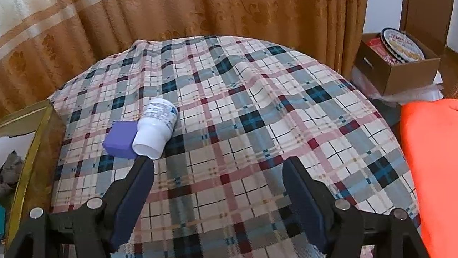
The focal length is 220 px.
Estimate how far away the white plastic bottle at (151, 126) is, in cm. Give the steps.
Physical size ≈ 3.5 cm
Endpoints: (137, 122), (172, 133)
Apparent size = sqrt((172 - 137)^2 + (133 - 122)^2) = 37 px
Depth = focal length * physical size / apparent size = 220 * 3.5 / 37 = 20.8 cm
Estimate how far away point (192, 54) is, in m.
0.34
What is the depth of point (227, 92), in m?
0.26
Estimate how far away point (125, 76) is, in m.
0.34
